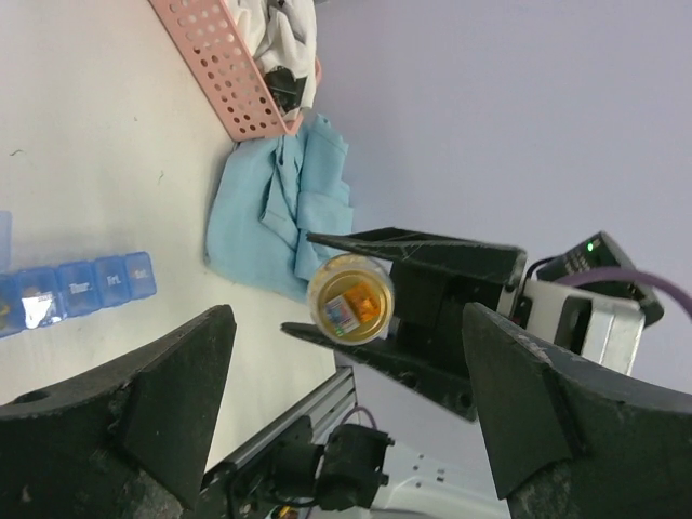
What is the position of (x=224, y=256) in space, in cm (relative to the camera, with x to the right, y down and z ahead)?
(-14.9, -0.2, 49.1)

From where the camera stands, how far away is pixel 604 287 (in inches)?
10.37

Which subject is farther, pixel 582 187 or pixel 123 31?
pixel 582 187

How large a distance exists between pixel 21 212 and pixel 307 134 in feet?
1.55

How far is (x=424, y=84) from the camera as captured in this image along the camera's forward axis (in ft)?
2.49

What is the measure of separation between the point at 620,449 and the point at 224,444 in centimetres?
47.4

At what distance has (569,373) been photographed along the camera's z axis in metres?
0.09

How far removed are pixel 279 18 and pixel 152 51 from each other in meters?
0.15

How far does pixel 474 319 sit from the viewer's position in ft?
0.44

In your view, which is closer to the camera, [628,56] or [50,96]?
[50,96]

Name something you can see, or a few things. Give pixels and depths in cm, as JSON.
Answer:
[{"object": "strip", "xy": [81, 287], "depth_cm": 30.7}]

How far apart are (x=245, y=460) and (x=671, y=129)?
759 millimetres

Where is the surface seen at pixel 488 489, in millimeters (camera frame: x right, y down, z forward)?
(149, 254, 460)

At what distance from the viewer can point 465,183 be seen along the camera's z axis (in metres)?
0.74

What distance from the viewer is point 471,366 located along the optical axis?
137mm

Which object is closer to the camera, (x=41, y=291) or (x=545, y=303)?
(x=545, y=303)

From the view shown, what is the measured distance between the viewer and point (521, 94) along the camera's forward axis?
2.316 ft

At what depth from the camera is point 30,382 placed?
0.29 meters
